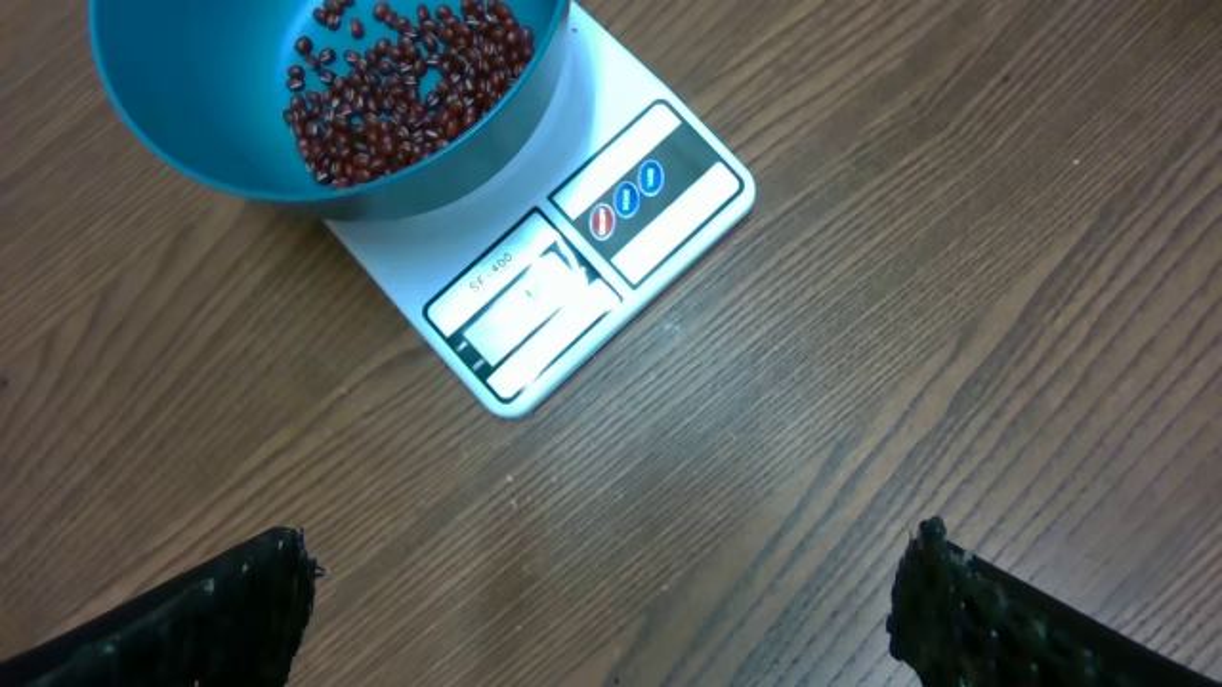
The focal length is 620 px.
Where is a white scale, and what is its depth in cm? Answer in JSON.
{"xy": [566, 241], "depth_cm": 26.7}
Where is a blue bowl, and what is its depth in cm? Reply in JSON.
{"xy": [193, 56], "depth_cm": 23.7}
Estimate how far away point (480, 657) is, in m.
0.26
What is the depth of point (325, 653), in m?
0.26
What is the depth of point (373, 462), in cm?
27.6
